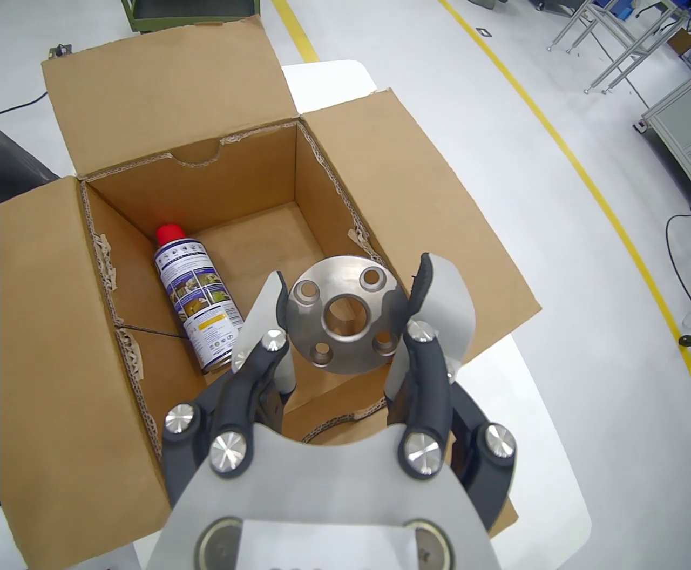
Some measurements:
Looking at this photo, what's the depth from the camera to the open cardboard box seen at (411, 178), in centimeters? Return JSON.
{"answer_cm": 27}
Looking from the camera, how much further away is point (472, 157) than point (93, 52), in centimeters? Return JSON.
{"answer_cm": 121}
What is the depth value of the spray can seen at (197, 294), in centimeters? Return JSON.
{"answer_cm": 30}
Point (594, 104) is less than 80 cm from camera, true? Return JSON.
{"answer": false}
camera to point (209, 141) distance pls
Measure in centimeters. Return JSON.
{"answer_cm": 25}
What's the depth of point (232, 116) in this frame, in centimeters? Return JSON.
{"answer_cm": 25}
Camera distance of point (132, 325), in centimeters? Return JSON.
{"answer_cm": 22}
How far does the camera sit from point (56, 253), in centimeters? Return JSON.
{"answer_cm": 20}
